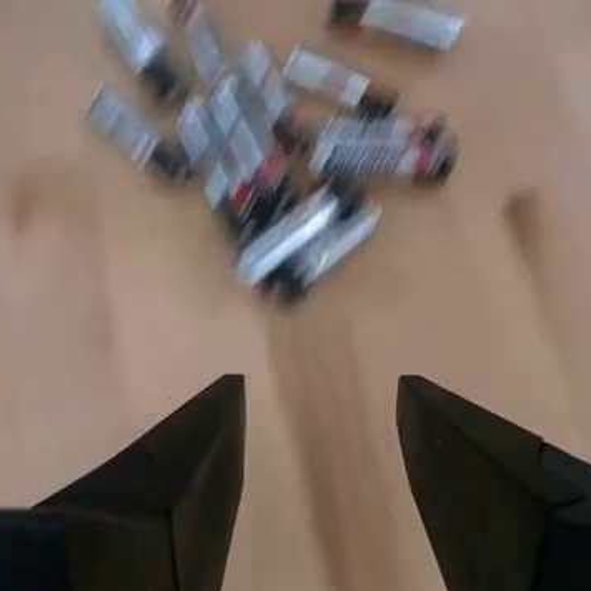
the stray battery near (117, 122) distance (gripper tips) (mm): 140
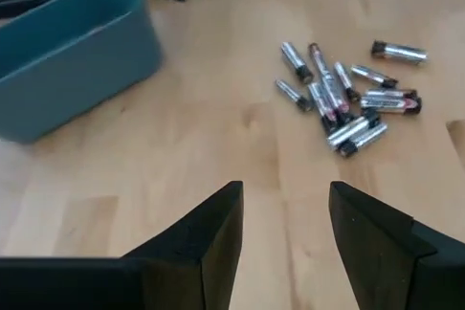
the slim dark cylindrical battery near (315, 88) distance (gripper tips) (mm): 186
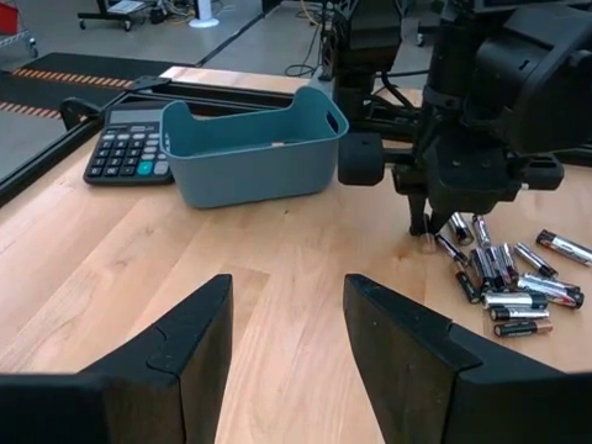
the battery near (555, 242) distance (gripper tips) (mm): 395
